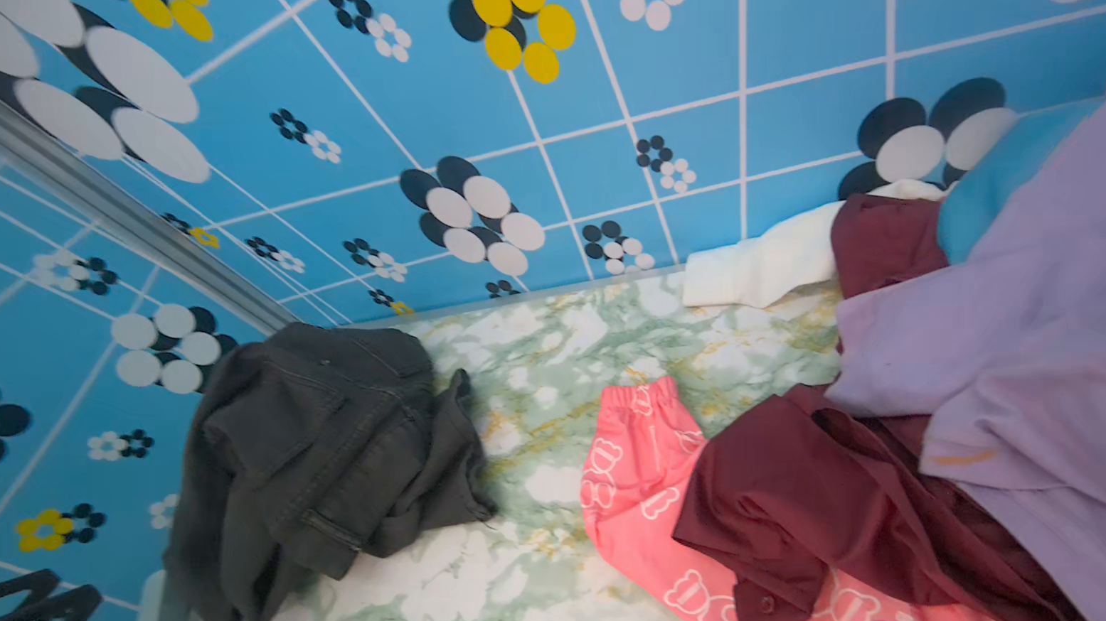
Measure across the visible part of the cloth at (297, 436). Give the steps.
Actual size ~ 23.9 cm
Edge pixels: (252, 344), (356, 553)
Size in pixels = sqrt((356 - 252)**2 + (553 - 344)**2) = 233 px
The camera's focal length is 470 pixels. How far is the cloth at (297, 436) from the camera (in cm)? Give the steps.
Distance = focal length * actual size / size in pixels = 470 * 23.9 / 233 = 48.2 cm
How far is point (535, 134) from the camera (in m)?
0.491
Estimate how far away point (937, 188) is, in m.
0.437
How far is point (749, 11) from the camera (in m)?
0.378
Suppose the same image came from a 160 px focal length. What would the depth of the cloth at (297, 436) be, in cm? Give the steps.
Distance = focal length * actual size / size in pixels = 160 * 23.9 / 233 = 16.4 cm
